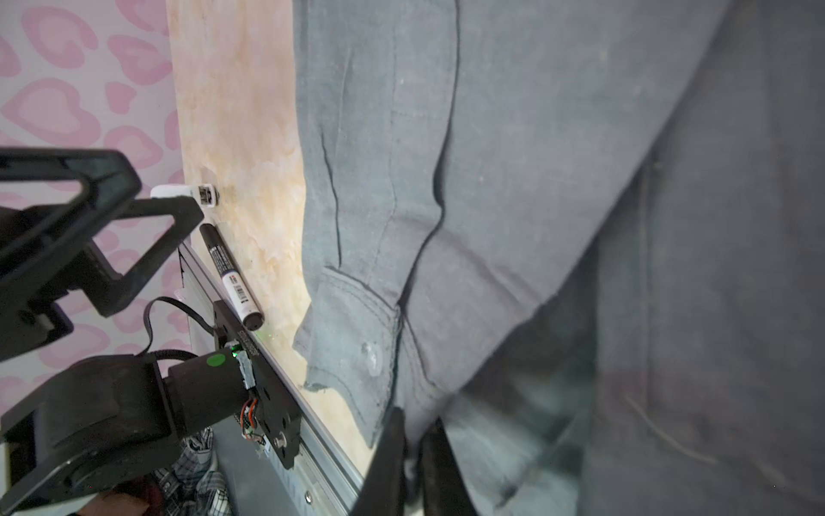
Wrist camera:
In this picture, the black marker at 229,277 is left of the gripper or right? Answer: I'm going with left.
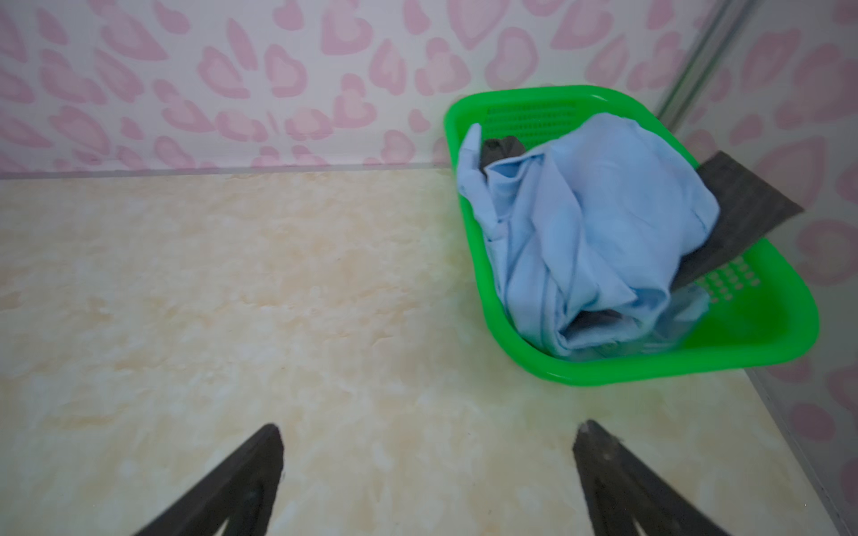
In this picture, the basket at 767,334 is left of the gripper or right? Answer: I'm going with right.
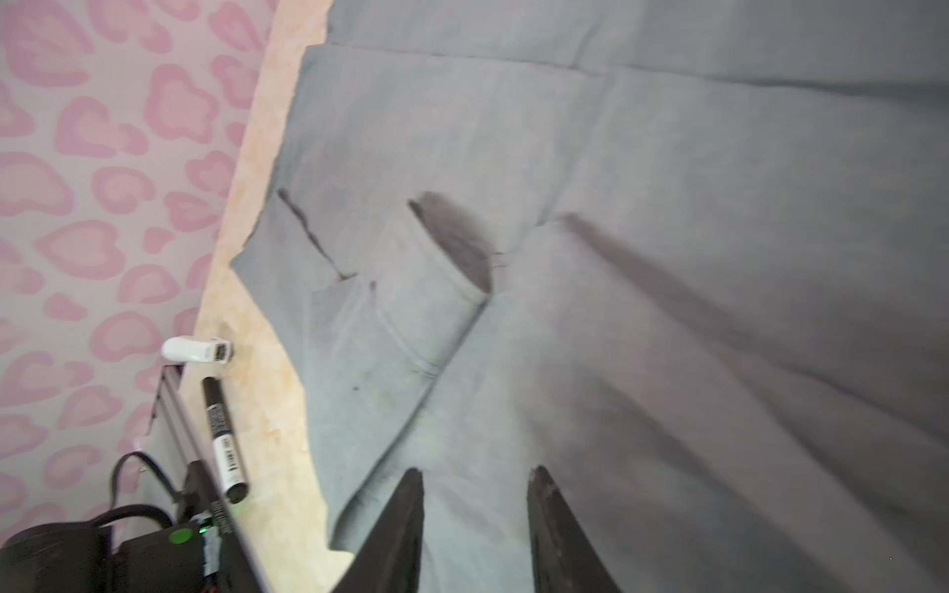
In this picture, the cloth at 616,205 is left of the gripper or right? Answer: I'm going with right.
